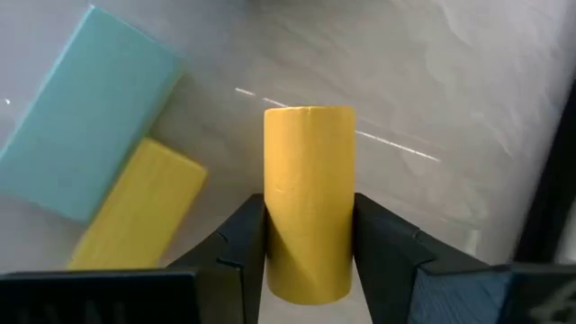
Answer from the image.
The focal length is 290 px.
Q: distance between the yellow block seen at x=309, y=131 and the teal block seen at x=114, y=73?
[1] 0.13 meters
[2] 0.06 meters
[2] 0.06 meters
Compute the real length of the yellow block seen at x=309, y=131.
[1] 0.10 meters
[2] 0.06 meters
[2] 0.06 meters
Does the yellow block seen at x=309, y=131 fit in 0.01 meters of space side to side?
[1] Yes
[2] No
[2] No
